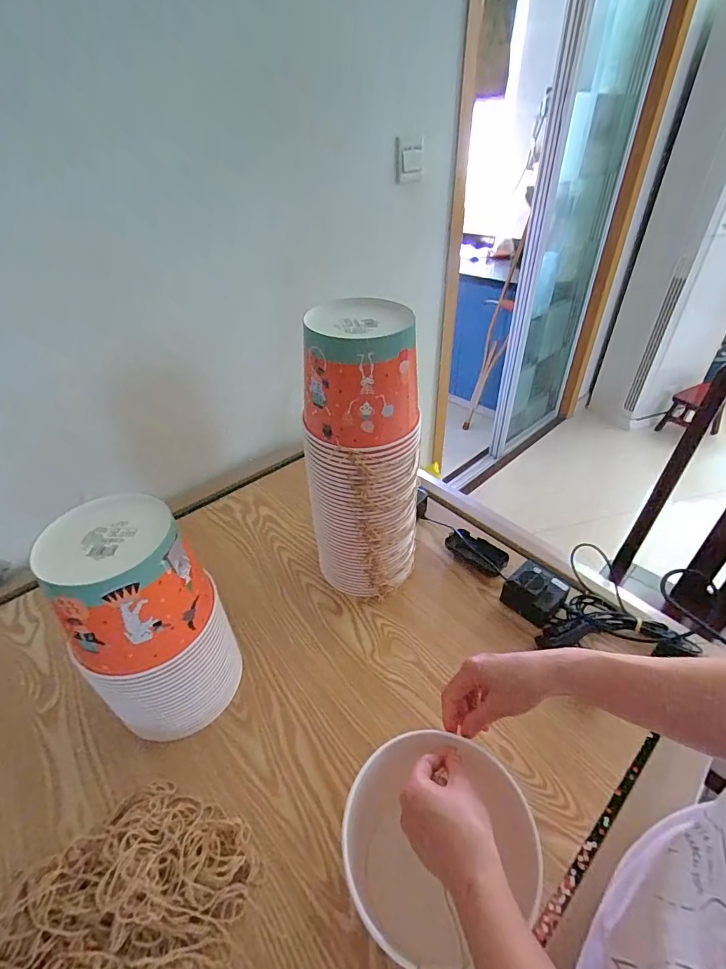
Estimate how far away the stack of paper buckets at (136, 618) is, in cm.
51.7
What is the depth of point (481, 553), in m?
0.744
